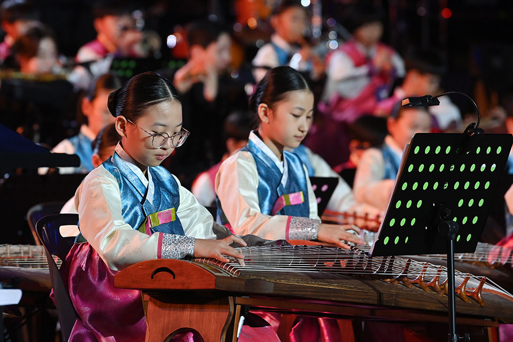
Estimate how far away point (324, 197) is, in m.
6.898
